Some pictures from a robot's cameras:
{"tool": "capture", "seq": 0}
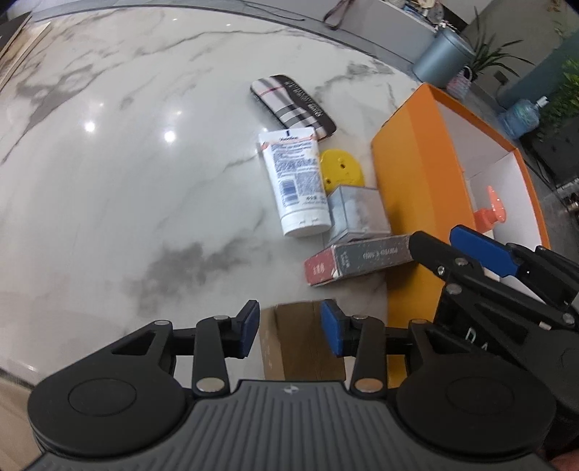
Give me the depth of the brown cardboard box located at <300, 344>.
0.157 m

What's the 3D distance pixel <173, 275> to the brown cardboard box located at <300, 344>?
0.114 m

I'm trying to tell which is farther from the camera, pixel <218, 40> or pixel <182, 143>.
Pixel <218, 40>

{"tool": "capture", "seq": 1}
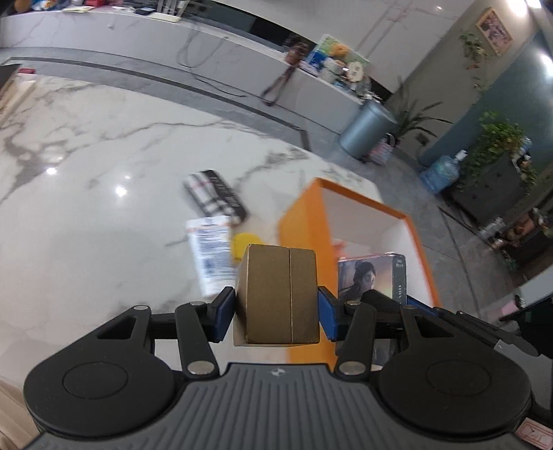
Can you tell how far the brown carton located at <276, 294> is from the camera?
0.137 m

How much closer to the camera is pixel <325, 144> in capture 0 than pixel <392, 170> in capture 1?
1.716 m

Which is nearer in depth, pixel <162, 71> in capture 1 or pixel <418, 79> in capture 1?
Pixel <162, 71> in capture 1

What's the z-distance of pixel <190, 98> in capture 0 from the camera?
0.258 m

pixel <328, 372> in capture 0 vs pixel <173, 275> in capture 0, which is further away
Pixel <173, 275> in capture 0

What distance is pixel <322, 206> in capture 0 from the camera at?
0.229 m

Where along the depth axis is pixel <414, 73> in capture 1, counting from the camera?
1.581 m

